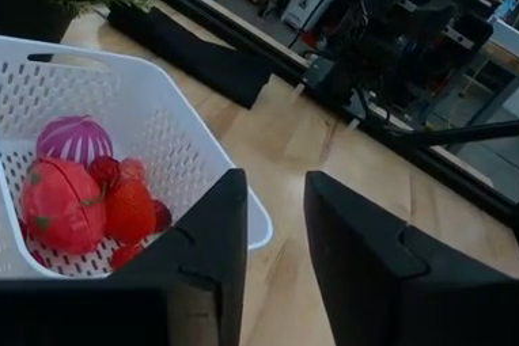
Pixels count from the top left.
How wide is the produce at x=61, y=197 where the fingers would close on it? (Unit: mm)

About 49 mm

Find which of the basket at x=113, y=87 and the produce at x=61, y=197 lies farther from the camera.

The basket

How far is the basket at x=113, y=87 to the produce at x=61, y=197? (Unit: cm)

About 12 cm

